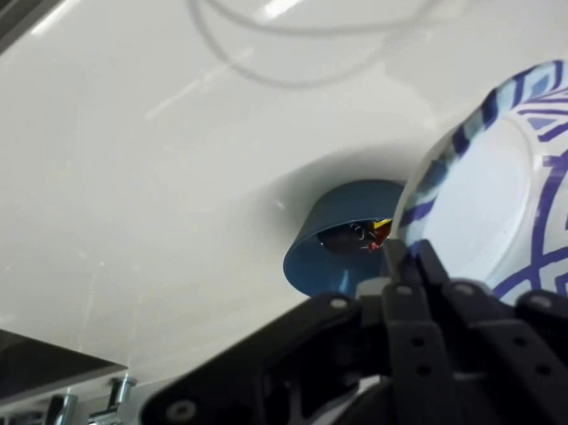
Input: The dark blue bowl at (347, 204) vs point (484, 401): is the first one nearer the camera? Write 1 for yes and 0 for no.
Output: 0
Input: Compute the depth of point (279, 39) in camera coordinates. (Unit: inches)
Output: 13 in.
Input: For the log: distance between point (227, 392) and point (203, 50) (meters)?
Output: 0.30 m.
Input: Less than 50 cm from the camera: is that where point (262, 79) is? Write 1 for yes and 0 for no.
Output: 1
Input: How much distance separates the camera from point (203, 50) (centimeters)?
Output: 35 cm.
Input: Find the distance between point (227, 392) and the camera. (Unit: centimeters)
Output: 9 cm.
